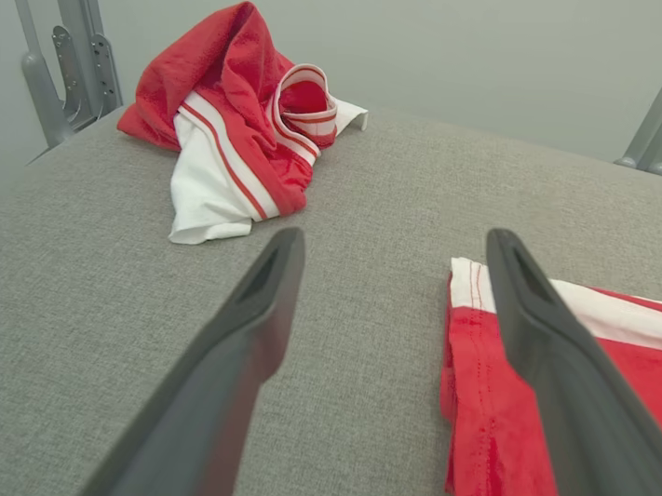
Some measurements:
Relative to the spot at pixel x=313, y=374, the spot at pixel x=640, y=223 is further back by 10.7 cm.
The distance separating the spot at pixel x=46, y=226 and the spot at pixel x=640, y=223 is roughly 41.9 cm.
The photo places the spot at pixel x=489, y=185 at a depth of 35.1 cm.
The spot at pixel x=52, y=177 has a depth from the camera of 32.7 cm.
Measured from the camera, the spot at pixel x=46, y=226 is 29.1 cm away.
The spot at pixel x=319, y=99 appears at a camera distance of 33.4 cm.
